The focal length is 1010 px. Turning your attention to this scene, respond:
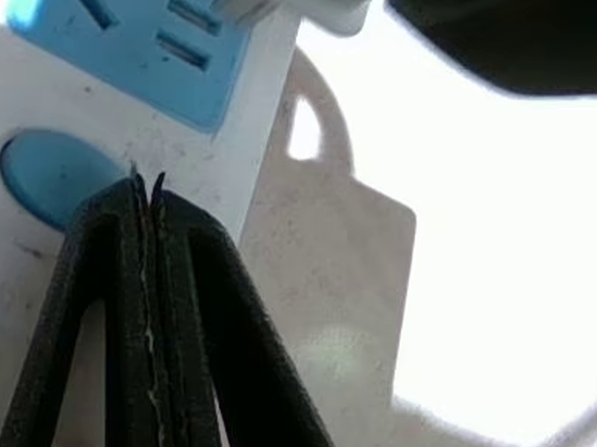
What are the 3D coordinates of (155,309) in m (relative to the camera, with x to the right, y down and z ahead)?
(-0.016, 0.009, 0.108)

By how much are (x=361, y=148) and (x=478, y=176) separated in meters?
0.033

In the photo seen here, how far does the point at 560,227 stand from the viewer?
25.2cm

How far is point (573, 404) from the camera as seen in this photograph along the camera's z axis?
241mm

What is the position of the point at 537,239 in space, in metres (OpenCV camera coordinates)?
(0.052, 0.004, 0.246)

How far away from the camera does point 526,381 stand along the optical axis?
0.768 ft

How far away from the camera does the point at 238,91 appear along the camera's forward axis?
0.157 meters

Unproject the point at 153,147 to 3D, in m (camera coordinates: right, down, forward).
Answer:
(-0.021, -0.011, 0.145)

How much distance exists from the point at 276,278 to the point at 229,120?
5.2 cm

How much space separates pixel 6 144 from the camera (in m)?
0.134

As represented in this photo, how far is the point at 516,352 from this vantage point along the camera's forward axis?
0.234 meters

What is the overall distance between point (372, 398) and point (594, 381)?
0.065 metres

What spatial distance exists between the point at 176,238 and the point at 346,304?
0.094 m

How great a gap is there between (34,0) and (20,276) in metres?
0.042

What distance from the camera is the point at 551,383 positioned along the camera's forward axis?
23.9 centimetres

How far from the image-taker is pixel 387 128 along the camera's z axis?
0.748 ft

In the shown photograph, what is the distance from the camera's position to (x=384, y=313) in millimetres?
214
